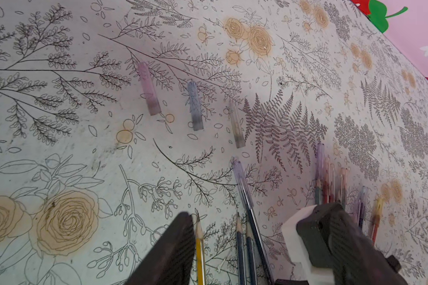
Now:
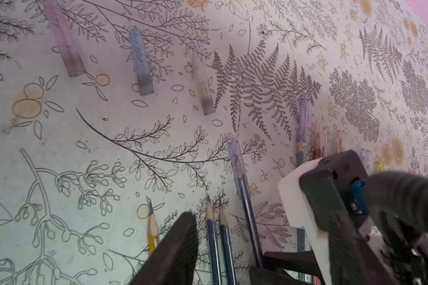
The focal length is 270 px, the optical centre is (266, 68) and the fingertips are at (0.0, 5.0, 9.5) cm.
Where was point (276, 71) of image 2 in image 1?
[291, 115]
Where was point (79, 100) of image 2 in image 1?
[155, 132]
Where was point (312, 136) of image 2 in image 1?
[321, 171]
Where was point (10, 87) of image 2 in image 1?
[115, 121]
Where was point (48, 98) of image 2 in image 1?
[137, 130]
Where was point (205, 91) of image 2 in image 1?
[238, 129]
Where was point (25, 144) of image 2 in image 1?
[122, 161]
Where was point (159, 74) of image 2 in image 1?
[206, 115]
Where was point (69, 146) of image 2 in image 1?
[147, 165]
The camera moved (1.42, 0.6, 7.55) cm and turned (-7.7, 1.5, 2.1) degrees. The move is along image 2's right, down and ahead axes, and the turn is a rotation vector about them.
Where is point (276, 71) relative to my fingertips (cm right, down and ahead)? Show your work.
Same point in image 1: (291, 115)
Lens distortion: small
Without the rotation = (291, 115) rotated by (7.7, -1.5, -2.1) degrees = (285, 77)
Parallax in x = 285 − 276 = 9 px, too small to triangulate
Depth by eye ≈ 29.5 cm
Right of the camera = (x − centre x) × depth / focal length = (276 − 266) × 29.5 / 270 = 1.1 cm
Down from the camera = (y − centre y) × depth / focal length = (71 − 68) × 29.5 / 270 = 0.3 cm
From the fingertips = (right, down, depth) − fingertips = (1.1, 0.3, 29.5) − (0.0, 5.0, 9.5) = (1.1, -4.7, 20.0) cm
If I closed now, would that point be between the fingertips? no
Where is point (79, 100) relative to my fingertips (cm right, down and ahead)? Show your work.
Same point in image 1: (155, 132)
Lens distortion: small
Without the rotation = (155, 132) rotated by (7.7, -1.5, -2.1) degrees = (151, 99)
Parallax in x = 151 − 79 = 72 px
Pixels from centre = 151 − 266 = -115 px
Depth = (focal length × move right − pixels from centre × move ahead) / parallax = (270 × 1.42 − (-115) × 7.55) / 72 = (383.4 − (-868.25)) / 72 = 1251.65 / 72 = 17.4 cm
Right of the camera ≈ -12.0 cm
Down from the camera ≈ 1.9 cm
From the fingertips = (right, down, depth) − fingertips = (-12.0, 1.9, 17.4) − (0.0, 5.0, 9.5) = (-12.0, -3.1, 7.9) cm
If I closed now, would that point be between the fingertips? no
